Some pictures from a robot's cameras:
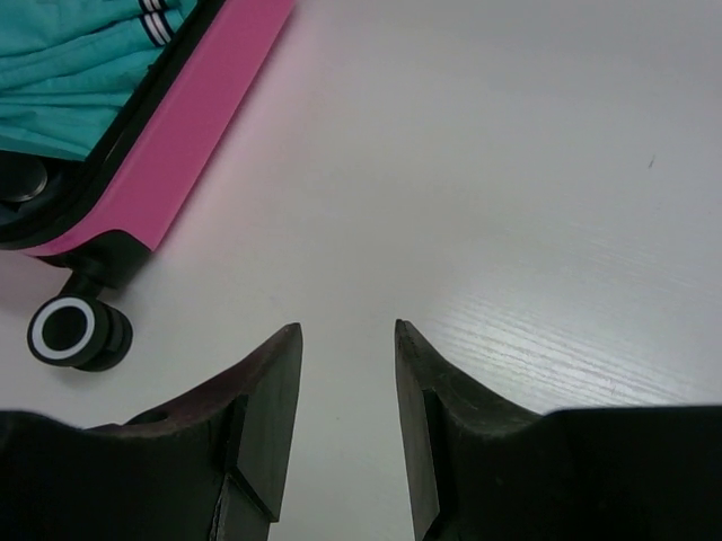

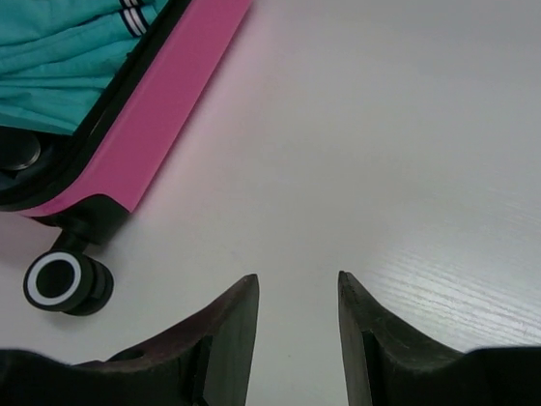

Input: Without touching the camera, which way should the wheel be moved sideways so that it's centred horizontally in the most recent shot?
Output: right
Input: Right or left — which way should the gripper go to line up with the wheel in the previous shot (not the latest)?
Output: left
